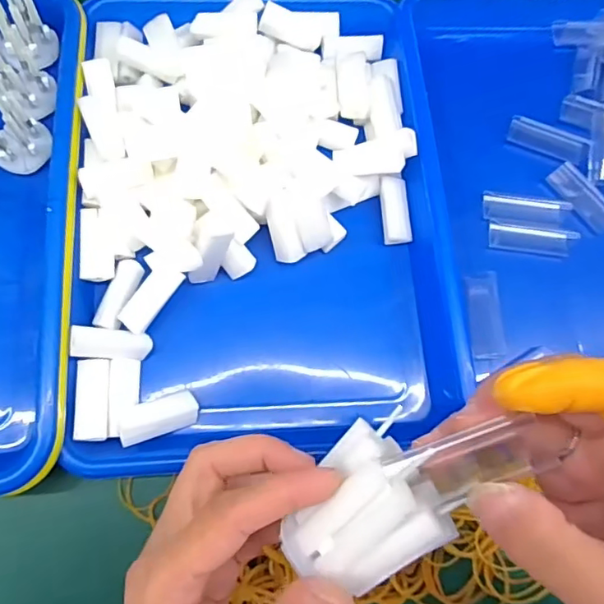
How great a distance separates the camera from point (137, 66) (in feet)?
1.155

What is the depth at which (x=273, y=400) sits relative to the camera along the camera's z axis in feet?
1.094

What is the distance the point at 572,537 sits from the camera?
0.176 m

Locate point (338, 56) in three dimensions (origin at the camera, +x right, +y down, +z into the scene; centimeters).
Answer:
(2.5, -18.6, 38.7)

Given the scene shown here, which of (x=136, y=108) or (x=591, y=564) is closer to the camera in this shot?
(x=591, y=564)

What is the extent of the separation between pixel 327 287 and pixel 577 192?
0.623ft

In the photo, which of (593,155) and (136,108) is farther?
(593,155)

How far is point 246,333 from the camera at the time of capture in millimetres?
346

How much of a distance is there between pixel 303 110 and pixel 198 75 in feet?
0.261

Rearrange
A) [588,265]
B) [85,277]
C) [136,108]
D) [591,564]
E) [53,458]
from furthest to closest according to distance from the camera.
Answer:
[588,265], [136,108], [85,277], [53,458], [591,564]

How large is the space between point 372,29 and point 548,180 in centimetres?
17.1

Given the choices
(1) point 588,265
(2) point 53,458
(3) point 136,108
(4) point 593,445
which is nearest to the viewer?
(4) point 593,445

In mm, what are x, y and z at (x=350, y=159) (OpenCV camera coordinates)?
(31, -100, 359)

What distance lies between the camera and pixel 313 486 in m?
0.197

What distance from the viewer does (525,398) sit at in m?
0.177

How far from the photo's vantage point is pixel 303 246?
1.123 ft

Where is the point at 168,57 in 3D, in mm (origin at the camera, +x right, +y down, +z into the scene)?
(-97, -176, 356)

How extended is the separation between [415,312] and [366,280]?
1.49 inches

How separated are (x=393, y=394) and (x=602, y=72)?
0.299 meters

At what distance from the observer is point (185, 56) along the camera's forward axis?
359mm

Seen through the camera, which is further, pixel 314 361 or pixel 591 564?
pixel 314 361

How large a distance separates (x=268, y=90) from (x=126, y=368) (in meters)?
0.208

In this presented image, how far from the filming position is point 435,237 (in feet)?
1.135
